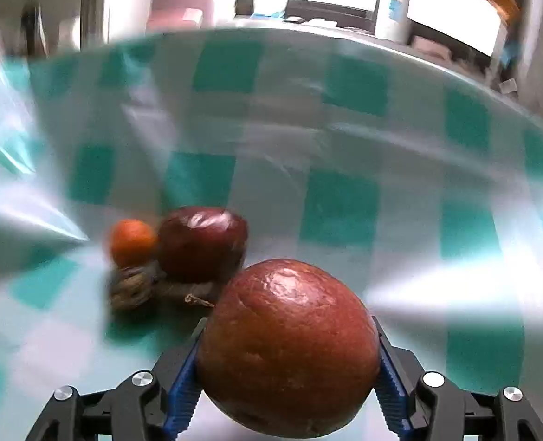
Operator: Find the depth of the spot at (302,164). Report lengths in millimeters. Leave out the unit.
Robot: 223
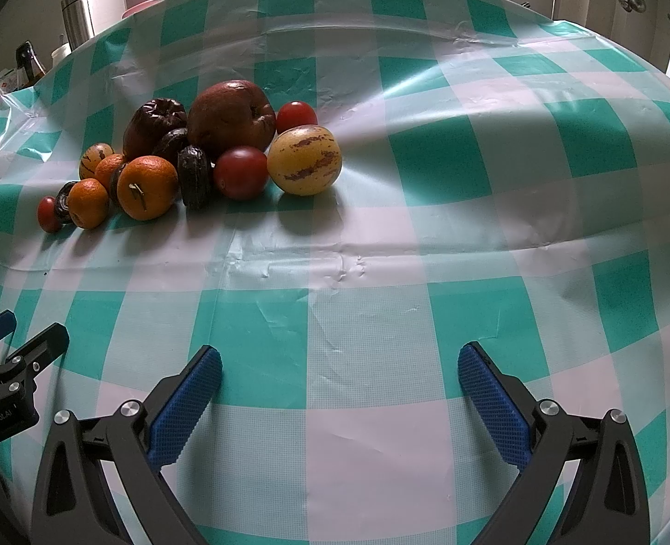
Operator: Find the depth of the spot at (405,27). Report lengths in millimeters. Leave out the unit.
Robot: 196
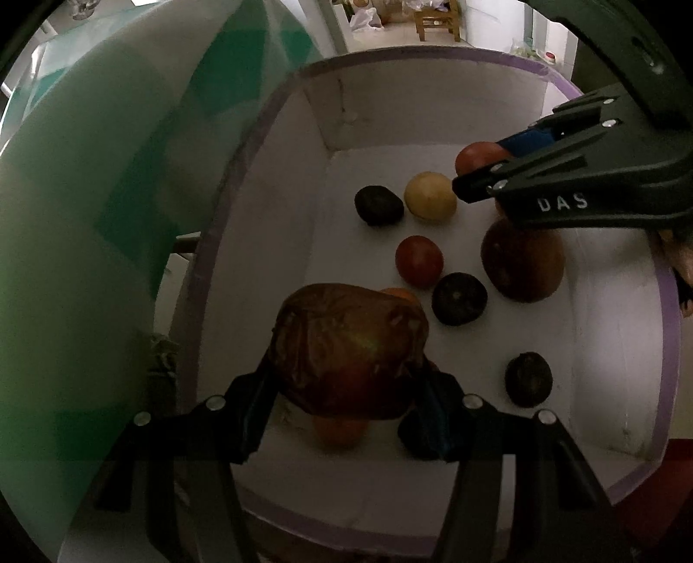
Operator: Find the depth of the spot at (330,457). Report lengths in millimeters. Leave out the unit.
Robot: 160
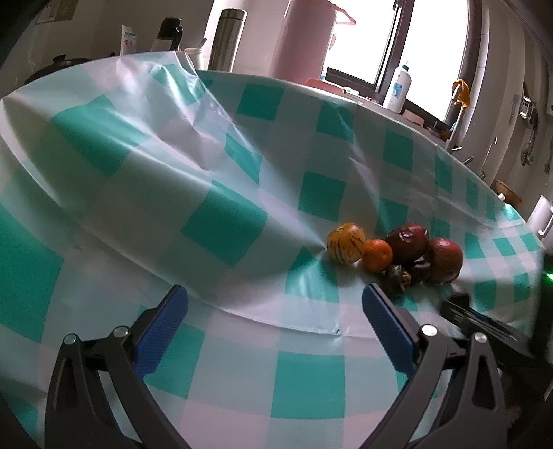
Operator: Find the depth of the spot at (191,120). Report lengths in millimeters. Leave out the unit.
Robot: 162
